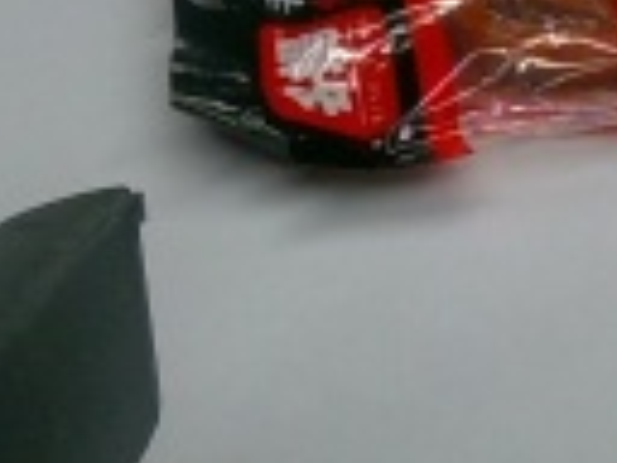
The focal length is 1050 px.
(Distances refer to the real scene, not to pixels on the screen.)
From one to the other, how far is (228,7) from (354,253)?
0.08 m

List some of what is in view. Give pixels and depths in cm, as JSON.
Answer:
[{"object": "small snack packet", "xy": [474, 12], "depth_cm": 26.2}]

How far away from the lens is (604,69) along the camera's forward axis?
25.3 cm

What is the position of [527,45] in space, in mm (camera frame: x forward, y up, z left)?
(256, 46, -55)

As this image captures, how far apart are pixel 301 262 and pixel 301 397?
0.04 metres

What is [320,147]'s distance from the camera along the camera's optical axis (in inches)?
9.42

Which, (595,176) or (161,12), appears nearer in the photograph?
(595,176)

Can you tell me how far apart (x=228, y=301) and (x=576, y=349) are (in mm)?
75

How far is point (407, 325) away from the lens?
0.22 metres

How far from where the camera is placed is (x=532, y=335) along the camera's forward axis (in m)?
0.22

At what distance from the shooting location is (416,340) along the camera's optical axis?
22.0cm

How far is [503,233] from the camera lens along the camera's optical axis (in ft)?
0.79

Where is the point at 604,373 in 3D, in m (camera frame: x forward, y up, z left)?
(0.214, -0.030, -0.063)

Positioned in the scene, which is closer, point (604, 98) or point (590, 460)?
point (590, 460)

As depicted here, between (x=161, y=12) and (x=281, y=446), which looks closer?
(x=281, y=446)

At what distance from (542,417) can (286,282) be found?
6.3 cm

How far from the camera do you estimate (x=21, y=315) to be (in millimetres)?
83

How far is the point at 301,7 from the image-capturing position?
278 mm
